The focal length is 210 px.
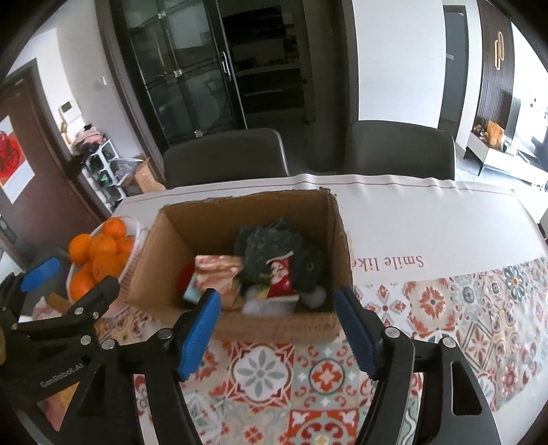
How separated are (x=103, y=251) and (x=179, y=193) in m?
0.299

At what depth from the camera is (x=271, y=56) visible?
2278 mm

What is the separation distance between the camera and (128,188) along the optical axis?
1414mm

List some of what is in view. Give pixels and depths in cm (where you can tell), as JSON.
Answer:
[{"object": "dark green plush toy", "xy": [274, 246], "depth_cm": 26.3}, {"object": "cardboard box", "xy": [274, 327], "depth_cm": 17.9}, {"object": "shiny pink-gold packet", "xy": [216, 270], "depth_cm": 24.5}, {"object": "glass-fronted cabinet", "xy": [185, 79]}]

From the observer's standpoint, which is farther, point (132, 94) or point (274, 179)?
point (132, 94)

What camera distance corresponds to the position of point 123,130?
1.175 meters

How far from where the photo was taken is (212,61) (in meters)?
0.930

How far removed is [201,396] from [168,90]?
5.389ft

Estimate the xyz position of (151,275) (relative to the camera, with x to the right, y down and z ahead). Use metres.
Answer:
(-0.161, 0.050, 0.233)

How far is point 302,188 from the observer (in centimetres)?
48.3

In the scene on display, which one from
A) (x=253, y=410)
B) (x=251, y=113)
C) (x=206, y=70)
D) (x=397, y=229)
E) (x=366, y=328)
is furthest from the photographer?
(x=251, y=113)

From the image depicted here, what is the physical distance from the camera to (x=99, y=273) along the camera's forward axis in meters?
0.270

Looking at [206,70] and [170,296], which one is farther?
[206,70]

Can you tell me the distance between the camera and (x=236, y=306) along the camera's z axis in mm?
253

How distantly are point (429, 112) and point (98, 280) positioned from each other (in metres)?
1.710

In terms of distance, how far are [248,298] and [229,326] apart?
0.059m

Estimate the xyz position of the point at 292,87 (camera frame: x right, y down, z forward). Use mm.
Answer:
(218, -2096, 2446)

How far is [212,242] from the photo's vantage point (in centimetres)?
32.2
